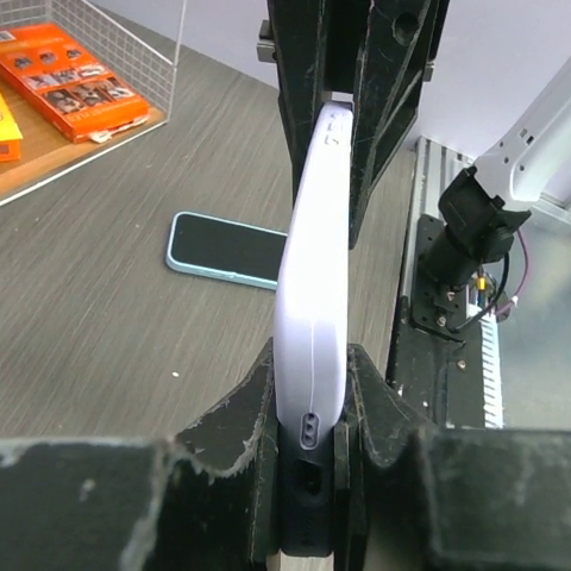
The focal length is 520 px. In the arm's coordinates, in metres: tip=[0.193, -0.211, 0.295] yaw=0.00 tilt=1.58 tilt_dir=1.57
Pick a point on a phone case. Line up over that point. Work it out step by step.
Phone case: at (207, 273)
Going straight down, the gripper lands at: (186, 567)
Gap right in the picture ≈ -0.023 m (measured parallel to the ground, though from here the point appears right of the landing spot)
Gap up in the picture ≈ 0.263 m
Picture right, in the arm's axes = (cos(yaw), sin(yaw)) = (cos(0.00), sin(0.00)) = (1.000, 0.000)
Picture up, in the arm's axes = (-sin(yaw), cos(yaw)) = (0.000, 1.000)
Move = gap right × picture right + gap up × picture up = -0.023 × (1.000, 0.000) + 0.263 × (0.000, 1.000) = (-0.023, 0.263) m
Goal = tip + move = (0.193, -0.211) + (-0.023, 0.263) = (0.170, 0.052) m
Distance to move = √((-0.023)² + 0.263²) = 0.264 m
Lined up before moving (within 0.02 m)? 0.264 ≥ 0.02, so no
